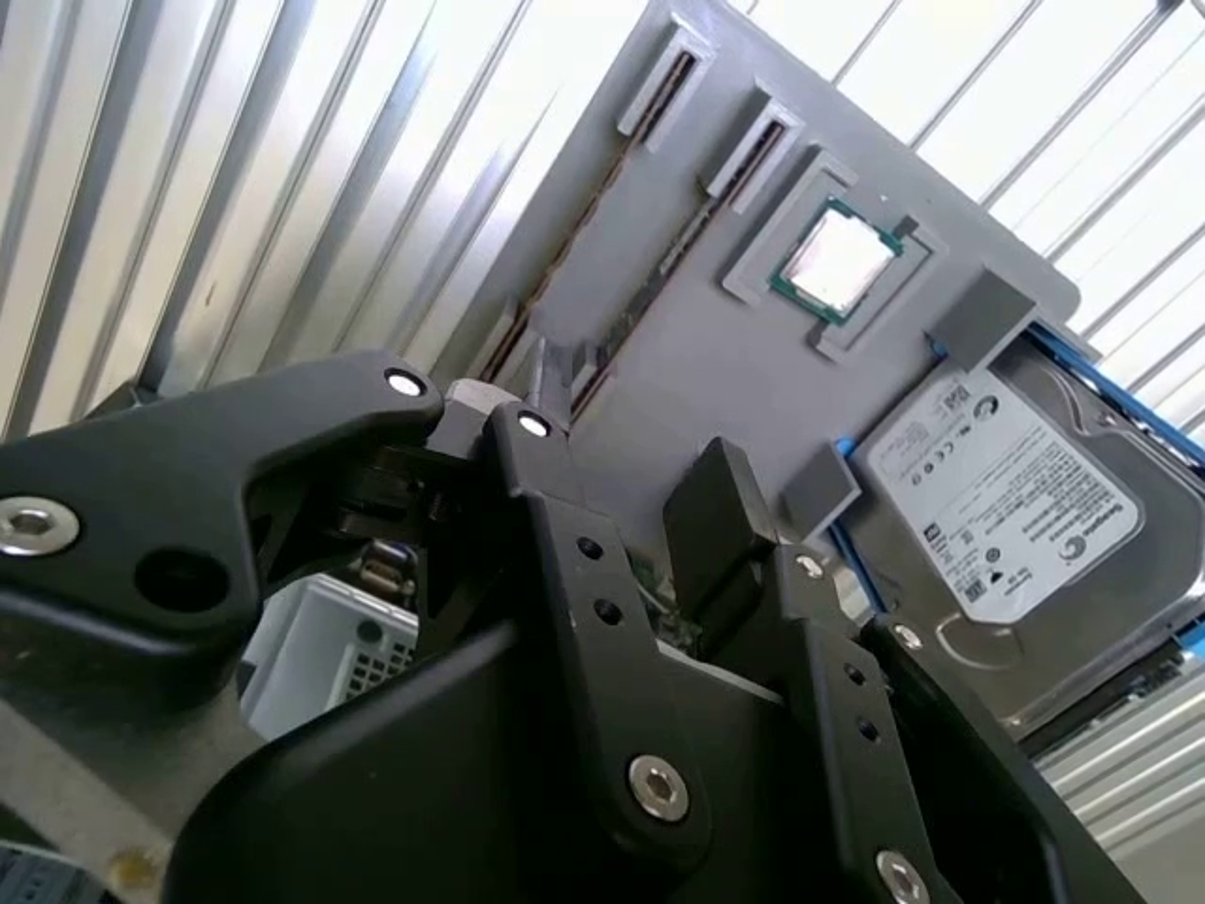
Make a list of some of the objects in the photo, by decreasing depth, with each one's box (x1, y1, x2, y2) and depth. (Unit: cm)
gray plastic holder: [783, 444, 862, 542]; 31.2 cm
green CPU processor: [770, 198, 904, 324]; 27.4 cm
gray plastic holder: [928, 269, 1037, 373]; 27.4 cm
gray plastic holder: [721, 149, 947, 363]; 26.1 cm
silver hard drive: [845, 337, 1205, 736]; 23.1 cm

